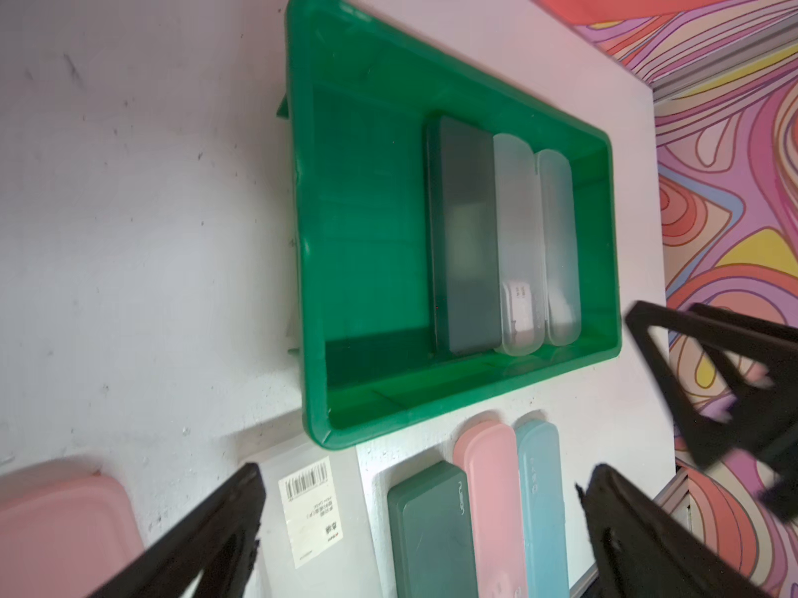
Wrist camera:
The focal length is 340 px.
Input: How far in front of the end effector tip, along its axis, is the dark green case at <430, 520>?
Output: 103 mm
